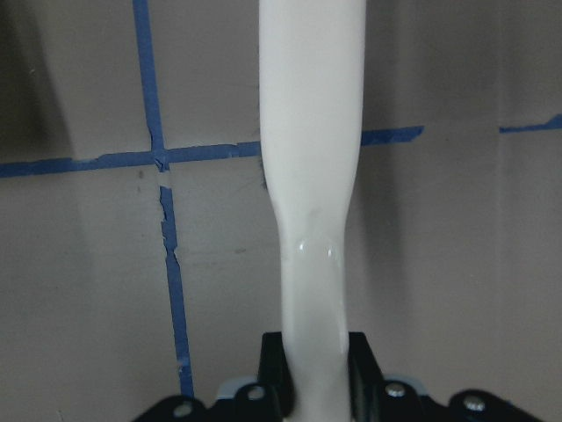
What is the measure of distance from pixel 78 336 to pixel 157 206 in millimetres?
123

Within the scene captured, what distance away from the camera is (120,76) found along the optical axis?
29.3cm

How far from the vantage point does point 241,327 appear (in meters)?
0.317

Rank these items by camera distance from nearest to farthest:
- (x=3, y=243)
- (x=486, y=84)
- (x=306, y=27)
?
(x=306, y=27) < (x=486, y=84) < (x=3, y=243)

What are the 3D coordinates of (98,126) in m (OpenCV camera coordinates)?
(-0.134, -0.062, 0.298)

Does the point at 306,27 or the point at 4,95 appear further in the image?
the point at 4,95

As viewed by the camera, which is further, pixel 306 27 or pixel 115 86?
pixel 115 86

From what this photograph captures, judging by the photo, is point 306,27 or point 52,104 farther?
point 52,104

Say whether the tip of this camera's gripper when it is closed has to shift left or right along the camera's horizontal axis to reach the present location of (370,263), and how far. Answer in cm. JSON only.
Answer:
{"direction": "right", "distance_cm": 5.4}

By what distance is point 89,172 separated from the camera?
11.93 inches

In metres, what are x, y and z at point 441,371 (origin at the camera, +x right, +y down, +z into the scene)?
(0.124, 0.125, 0.318)

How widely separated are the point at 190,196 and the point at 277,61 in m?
0.170

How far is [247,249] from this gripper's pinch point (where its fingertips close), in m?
0.156

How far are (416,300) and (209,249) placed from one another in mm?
162

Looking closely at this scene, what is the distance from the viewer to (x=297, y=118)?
153 millimetres

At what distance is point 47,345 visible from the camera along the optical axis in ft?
1.055

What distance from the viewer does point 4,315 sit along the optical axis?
12.55 inches

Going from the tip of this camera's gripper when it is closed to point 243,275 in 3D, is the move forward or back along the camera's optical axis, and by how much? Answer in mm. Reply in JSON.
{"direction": "forward", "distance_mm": 151}

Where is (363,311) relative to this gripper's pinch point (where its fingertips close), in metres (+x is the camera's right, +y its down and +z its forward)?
(0.050, 0.020, 0.153)

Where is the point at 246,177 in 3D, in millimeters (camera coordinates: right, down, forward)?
(-27, -25, 302)

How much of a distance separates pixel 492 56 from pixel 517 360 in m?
0.229

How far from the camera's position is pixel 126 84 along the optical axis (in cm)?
29.4

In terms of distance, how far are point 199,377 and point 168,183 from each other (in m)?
0.155

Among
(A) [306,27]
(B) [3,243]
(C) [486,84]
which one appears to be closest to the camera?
(A) [306,27]

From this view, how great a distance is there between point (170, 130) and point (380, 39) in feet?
0.536

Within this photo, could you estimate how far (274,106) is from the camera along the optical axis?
15.7 cm

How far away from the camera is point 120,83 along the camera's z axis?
294 millimetres
